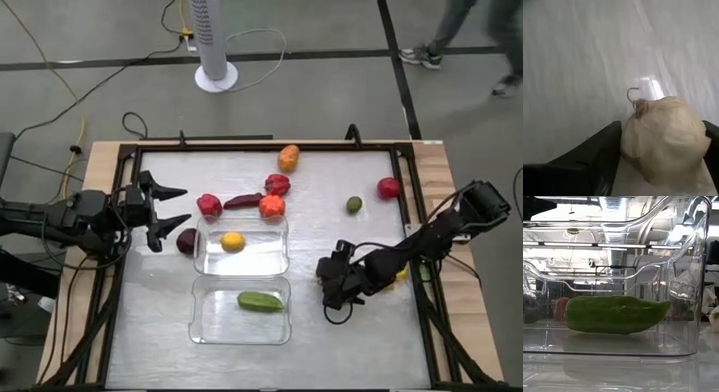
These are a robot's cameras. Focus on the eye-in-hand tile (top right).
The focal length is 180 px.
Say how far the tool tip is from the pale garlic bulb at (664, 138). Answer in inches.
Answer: 1.1 inches.
